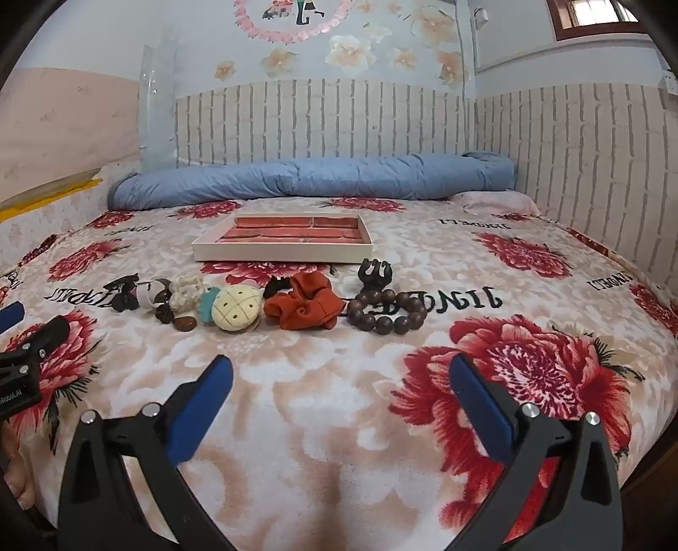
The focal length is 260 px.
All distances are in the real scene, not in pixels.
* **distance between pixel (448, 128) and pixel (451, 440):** 164.4 centimeters
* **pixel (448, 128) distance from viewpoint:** 129.7 centimeters
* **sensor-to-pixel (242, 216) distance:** 63.7 centimeters
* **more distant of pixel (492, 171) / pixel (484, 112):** Pixel (484, 112)
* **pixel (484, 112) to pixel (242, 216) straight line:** 148.5 centimeters
